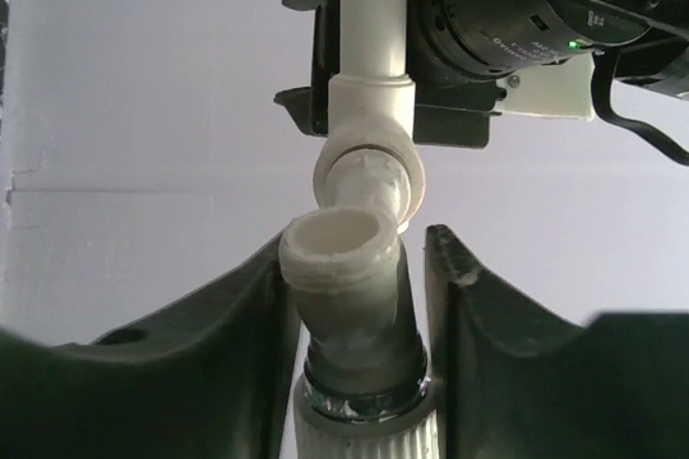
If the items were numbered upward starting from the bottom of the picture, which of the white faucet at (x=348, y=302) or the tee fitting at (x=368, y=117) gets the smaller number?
the white faucet
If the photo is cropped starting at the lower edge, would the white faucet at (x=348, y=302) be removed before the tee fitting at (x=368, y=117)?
yes
